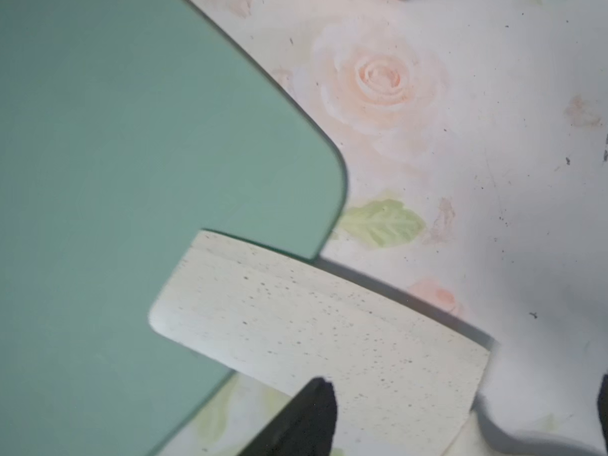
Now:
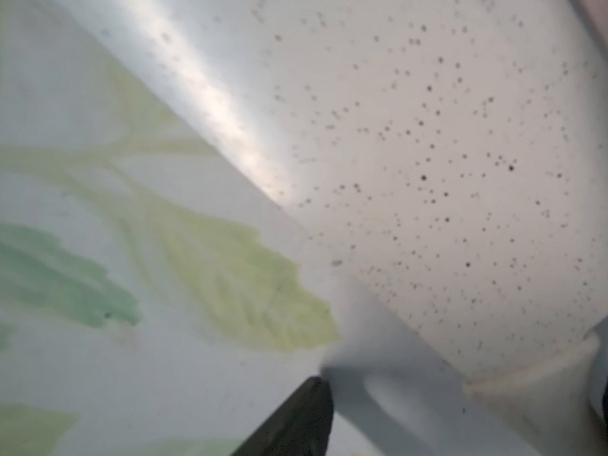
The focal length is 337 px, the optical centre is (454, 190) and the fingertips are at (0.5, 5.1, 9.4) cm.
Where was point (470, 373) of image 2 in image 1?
out of view
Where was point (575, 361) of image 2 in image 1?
[469, 427]
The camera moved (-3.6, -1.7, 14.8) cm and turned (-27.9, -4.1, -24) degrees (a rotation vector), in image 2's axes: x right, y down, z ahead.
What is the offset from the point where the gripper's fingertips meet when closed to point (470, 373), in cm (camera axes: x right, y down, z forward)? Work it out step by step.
Match in image 1: out of view, so can't triangulate
Depth ≈ 9.9 cm
Right of the camera ≈ 0.5 cm
Down from the camera ≈ 5.0 cm
Offset = (right, down, depth) - fingertips = (0.5, 5.0, 9.9) - (0.5, 5.1, 9.4) = (0.0, -0.1, 0.5) cm
Would the fingertips close on that exact spot? yes
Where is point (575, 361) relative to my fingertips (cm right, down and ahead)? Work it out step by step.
Match in image 1: (469, 427)
Lens distortion: small, but non-square pixels can throw off triangulation
Depth ≈ 9.6 cm
Right of the camera ≈ 3.5 cm
Down from the camera ≈ 4.6 cm
Offset = (right, down, depth) - fingertips = (3.5, 4.6, 9.6) - (0.5, 5.1, 9.4) = (3.0, -0.5, 0.2) cm
Would the fingertips close on that exact spot? maybe
